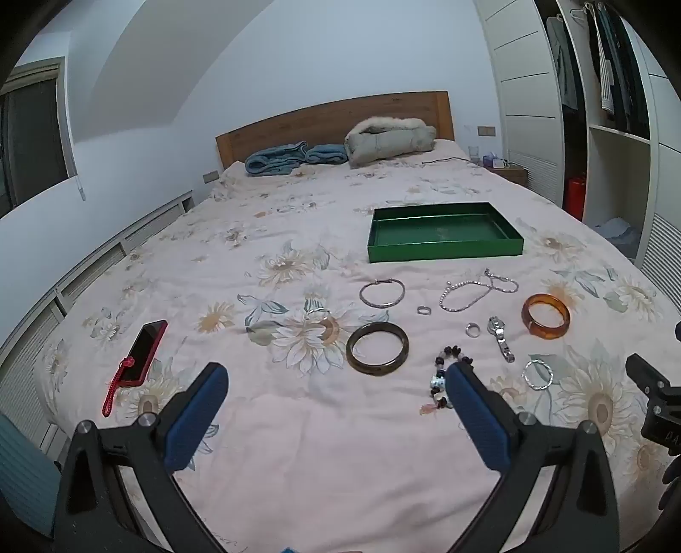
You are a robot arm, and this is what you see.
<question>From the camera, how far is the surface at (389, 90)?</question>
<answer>59.1 in</answer>
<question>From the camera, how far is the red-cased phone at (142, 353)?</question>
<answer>14.6 in</answer>
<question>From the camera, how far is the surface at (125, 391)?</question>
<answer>11.7 in</answer>
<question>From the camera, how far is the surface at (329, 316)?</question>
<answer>14.6 in</answer>
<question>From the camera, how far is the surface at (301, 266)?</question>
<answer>19.9 in</answer>
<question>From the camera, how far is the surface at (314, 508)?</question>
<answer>6.3 in</answer>
